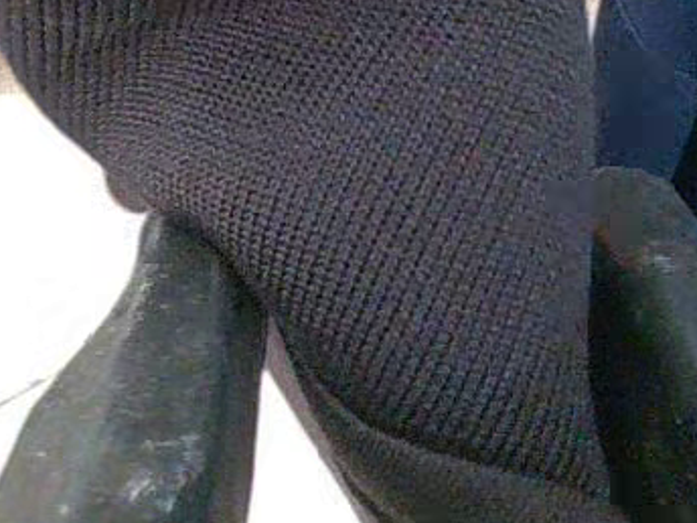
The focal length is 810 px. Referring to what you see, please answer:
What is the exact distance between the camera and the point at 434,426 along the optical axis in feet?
0.22

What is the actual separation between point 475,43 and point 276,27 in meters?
0.02

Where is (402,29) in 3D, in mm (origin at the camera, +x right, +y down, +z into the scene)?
(4, -19, 66)

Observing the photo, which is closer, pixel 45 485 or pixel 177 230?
pixel 45 485

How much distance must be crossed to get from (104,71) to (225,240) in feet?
0.07

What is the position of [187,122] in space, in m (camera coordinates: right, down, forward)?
(-0.015, -0.013, 0.073)

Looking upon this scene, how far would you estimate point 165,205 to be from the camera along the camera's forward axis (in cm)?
7.7

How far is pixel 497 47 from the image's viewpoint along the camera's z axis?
0.214 feet

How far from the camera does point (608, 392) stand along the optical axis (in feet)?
0.23

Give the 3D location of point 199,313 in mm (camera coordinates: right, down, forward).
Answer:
(-13, 4, 69)

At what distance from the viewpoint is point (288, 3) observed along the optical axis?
0.07 meters

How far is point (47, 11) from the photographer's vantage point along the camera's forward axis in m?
0.07

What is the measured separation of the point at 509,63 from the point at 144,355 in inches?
1.48

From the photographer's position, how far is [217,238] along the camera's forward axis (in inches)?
2.87

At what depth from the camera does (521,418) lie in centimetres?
6.5

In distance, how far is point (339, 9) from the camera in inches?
2.64
